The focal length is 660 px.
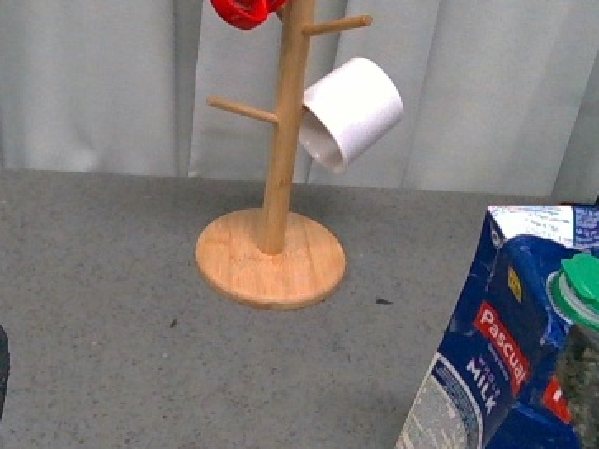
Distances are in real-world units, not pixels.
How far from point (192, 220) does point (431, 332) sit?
238 mm

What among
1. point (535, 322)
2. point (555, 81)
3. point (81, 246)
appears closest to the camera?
point (535, 322)

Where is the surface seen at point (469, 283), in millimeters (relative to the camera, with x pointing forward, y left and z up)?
(321, -79, -27)

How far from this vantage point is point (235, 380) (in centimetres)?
46.2

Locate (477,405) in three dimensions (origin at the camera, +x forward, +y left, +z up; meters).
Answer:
(0.327, -0.084, -0.086)

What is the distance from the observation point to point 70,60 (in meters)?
0.60

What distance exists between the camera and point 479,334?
1.068 ft

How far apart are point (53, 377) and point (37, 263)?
0.427 ft

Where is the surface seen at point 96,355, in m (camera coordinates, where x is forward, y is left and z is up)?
(0.461, 0.146, -0.095)

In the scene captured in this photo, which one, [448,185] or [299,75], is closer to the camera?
[299,75]

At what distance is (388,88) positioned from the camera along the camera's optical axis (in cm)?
51.5

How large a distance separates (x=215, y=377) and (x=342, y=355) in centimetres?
9.8

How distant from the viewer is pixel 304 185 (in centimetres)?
69.6

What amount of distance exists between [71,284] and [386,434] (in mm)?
268

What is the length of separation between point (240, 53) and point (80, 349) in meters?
0.30

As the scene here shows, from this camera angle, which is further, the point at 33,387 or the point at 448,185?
the point at 448,185

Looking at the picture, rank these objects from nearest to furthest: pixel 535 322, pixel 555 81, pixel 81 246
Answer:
pixel 535 322, pixel 81 246, pixel 555 81

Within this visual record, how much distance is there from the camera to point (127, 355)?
0.47 metres

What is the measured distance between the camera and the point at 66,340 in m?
0.47

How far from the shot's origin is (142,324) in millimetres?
493

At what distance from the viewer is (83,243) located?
0.57 meters

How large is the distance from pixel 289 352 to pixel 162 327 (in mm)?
98

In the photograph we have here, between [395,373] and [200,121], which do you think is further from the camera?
[200,121]
